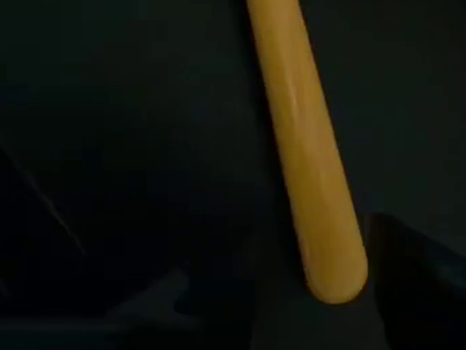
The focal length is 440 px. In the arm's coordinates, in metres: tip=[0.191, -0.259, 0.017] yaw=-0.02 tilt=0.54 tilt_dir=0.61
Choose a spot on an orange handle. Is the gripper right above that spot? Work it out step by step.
Orange handle: at (313, 174)
Going straight down, the gripper lands at: (304, 229)
Offset right in the image ≈ 0.003 m
Offset up in the image ≈ 0.015 m
Image right, in the arm's axes = (cos(yaw), sin(yaw)) = (cos(-0.02), sin(-0.02)) = (1.000, -0.020)
Image up, in the arm's axes = (-sin(yaw), cos(yaw)) = (0.020, 1.000)
Move = offset right × image right + offset up × image up = 0.003 × (1.000, -0.020) + 0.015 × (0.020, 1.000) = (0.003, 0.015) m
Goal = tip + move = (0.191, -0.259) + (0.003, 0.015) = (0.194, -0.244) m
Length of the move = √(0.003² + 0.015²) = 0.015 m
Lined up (within 0.02 m)? 0.015 < 0.02, so yes
